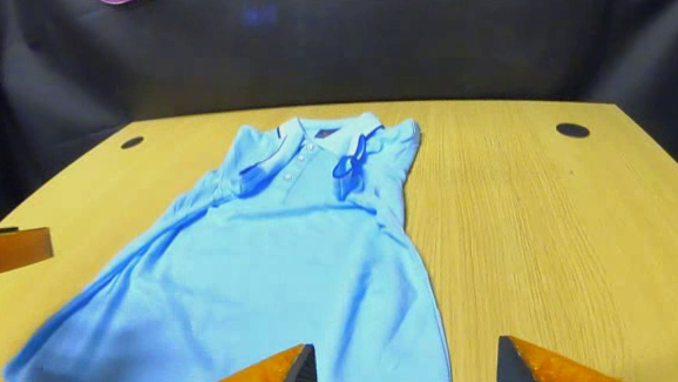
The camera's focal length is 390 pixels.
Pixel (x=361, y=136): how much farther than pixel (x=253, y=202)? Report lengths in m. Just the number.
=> 0.090
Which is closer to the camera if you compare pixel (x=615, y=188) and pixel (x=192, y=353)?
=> pixel (x=192, y=353)
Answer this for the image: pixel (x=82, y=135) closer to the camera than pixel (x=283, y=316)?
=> No
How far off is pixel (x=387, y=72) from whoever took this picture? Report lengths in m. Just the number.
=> 0.647
